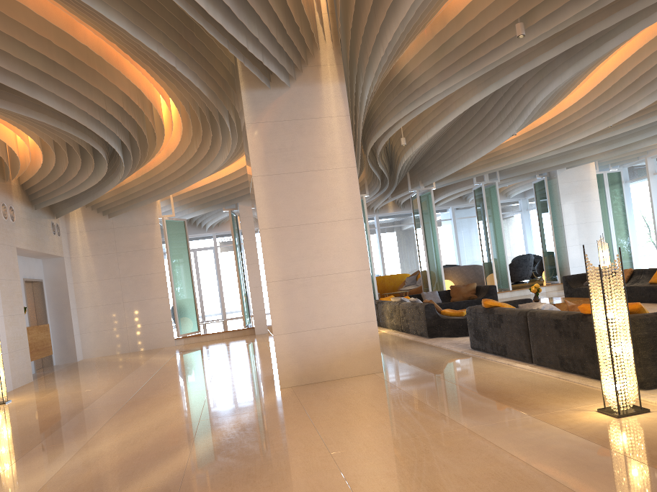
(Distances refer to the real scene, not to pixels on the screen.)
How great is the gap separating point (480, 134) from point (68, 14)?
8.98 metres

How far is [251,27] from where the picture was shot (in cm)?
612

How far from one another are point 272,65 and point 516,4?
266 centimetres

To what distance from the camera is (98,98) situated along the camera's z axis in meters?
8.03

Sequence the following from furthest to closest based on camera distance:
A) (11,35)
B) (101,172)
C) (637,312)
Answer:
(101,172) > (11,35) > (637,312)

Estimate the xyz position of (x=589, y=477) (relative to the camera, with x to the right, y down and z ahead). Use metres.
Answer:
(1.34, 1.19, 3.17)

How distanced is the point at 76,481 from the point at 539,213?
17.3 m

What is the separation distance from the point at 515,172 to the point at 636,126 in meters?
5.37

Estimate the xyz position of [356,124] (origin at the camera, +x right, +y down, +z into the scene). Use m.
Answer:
(0.47, -2.00, 10.57)

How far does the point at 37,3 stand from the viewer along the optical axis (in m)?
6.04

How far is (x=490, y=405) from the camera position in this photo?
16.7ft

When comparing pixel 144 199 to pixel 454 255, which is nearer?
pixel 144 199

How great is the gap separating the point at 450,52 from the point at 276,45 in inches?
92.2

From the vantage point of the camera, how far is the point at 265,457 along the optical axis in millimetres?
4466

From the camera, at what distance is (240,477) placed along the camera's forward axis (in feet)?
13.4

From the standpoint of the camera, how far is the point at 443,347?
29.9 feet

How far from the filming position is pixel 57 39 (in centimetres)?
656

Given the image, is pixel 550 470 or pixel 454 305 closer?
pixel 550 470

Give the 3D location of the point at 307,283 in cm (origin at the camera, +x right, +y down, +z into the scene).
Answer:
(-25, 44, 756)

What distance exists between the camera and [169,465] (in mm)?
4651

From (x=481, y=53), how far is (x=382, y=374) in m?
3.98

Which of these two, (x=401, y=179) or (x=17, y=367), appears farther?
(x=401, y=179)

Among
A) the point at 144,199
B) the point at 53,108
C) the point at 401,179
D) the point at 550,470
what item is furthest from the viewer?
the point at 401,179
